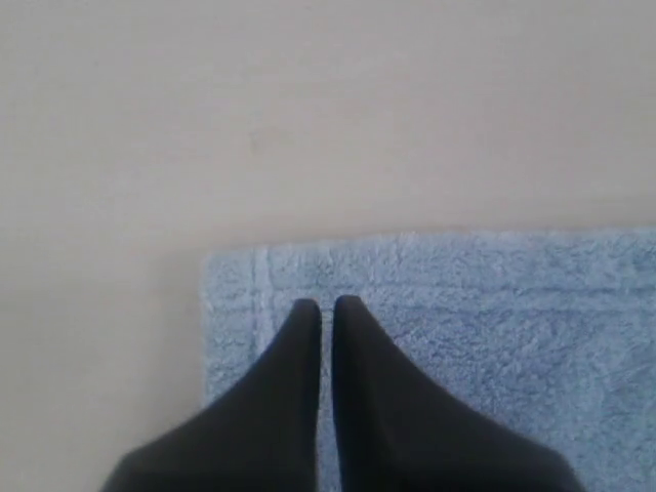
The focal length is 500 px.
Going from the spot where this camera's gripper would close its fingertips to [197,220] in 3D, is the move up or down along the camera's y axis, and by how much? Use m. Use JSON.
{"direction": "up", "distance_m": 0.033}

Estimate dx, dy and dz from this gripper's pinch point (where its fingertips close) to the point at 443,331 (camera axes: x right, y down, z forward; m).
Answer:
(0.034, 0.001, 0.032)

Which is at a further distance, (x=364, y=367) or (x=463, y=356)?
(x=463, y=356)

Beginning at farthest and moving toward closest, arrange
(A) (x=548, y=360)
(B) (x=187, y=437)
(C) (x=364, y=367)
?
(A) (x=548, y=360) → (C) (x=364, y=367) → (B) (x=187, y=437)

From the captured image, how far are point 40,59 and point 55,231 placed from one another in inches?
2.76

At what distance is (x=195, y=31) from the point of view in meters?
0.189

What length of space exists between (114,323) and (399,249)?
9.9 cm

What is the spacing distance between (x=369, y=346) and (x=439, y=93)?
0.107m

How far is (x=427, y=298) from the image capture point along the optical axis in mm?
155

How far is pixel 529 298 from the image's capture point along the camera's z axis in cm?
15.0

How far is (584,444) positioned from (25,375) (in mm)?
178

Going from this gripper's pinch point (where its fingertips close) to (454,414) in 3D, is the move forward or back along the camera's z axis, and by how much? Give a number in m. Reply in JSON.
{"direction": "back", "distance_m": 0.051}

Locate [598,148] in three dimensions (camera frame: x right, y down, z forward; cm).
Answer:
(8.4, -2.3, 15.8)

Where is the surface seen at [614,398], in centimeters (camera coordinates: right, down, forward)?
(7.9, 4.8, 14.0)

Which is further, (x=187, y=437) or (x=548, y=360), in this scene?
(x=548, y=360)

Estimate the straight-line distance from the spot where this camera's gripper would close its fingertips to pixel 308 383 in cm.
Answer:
4.2

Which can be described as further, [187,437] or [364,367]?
[364,367]

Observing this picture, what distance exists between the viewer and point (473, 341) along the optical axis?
15.0 cm

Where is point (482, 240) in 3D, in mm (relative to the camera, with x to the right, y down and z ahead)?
(48, 5, 157)

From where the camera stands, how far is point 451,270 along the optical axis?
156mm

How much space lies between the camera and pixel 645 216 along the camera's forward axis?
0.152 meters

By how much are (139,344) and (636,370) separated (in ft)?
0.494

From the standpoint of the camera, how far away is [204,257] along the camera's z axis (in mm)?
171

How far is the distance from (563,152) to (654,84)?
0.117ft

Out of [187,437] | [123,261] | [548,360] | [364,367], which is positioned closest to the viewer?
[187,437]

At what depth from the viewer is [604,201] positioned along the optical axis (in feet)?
0.506

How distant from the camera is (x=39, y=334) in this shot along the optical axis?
177 millimetres
